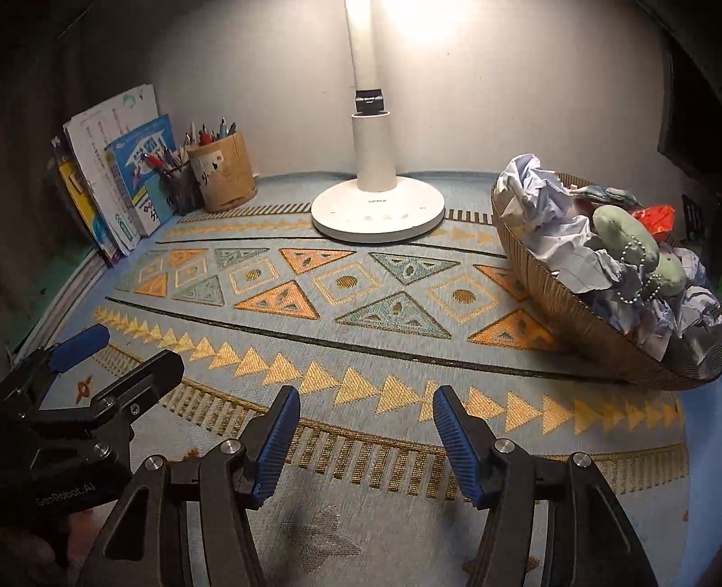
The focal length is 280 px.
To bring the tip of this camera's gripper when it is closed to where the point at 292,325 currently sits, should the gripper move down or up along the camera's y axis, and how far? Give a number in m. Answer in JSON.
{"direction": "up", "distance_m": 0.032}

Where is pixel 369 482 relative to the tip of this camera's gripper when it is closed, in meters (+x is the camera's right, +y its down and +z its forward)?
(0.002, 0.052, 0.005)

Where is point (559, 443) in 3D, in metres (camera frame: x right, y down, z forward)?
(0.121, 0.077, 0.129)

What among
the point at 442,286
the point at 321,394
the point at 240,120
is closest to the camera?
the point at 321,394

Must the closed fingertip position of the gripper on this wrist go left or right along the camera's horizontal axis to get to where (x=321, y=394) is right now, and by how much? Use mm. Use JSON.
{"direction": "left", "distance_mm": 28}

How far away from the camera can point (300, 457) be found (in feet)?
0.479

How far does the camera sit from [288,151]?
0.379m

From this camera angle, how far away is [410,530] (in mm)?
113

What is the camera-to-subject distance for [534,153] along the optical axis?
280 mm

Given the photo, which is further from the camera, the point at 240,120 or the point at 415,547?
the point at 240,120

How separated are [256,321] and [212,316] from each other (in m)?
0.052

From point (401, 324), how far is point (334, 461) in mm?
108

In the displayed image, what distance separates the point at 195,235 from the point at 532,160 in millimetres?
429

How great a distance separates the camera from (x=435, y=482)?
13.0cm

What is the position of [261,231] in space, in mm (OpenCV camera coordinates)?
(-128, -110, 320)

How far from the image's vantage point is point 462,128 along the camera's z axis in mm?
291

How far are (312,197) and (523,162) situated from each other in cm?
29.0

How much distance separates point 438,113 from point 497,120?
0.264 ft

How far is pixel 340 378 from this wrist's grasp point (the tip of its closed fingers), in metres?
0.053

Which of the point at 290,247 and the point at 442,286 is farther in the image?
the point at 290,247

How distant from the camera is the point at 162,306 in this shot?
25.1 centimetres

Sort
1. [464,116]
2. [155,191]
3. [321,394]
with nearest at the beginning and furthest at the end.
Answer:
[321,394] < [464,116] < [155,191]

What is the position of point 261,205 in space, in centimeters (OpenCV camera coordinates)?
(-15.5, -17.4, 37.6)

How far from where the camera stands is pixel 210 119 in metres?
0.341

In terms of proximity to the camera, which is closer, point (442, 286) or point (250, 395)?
point (250, 395)

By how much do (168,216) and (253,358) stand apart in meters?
0.453

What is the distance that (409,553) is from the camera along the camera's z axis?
104mm
